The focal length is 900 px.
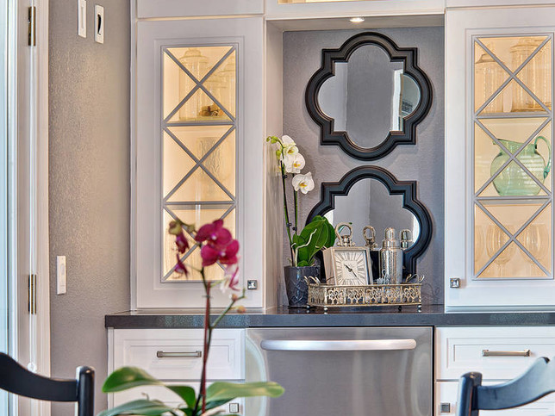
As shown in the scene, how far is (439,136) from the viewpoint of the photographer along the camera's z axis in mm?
3773

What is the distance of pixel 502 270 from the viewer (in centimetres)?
330

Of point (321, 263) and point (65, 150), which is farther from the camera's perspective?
point (321, 263)

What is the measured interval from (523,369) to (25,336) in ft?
5.43

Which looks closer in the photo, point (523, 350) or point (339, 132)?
point (523, 350)

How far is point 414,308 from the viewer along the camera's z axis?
3.38 metres

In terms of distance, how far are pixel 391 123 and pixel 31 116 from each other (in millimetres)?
1611

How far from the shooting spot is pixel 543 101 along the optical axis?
10.9 ft

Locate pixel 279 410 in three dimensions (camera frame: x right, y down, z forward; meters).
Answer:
(0.01, 0.70, 3.13)

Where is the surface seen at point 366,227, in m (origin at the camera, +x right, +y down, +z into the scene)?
(0.37, 0.08, 3.74)

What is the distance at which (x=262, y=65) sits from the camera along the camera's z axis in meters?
3.41

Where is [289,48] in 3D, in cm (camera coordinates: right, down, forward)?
(5, -68, 385)

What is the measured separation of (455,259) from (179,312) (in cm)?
104

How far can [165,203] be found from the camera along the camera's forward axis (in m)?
3.43

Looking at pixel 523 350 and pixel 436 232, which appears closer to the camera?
pixel 523 350

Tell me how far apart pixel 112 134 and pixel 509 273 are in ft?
5.03

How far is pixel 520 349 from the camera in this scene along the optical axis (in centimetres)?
313

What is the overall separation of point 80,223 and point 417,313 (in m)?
1.20

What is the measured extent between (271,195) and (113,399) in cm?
98

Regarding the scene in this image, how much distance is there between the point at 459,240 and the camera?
10.9 feet

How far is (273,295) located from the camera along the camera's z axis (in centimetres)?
361
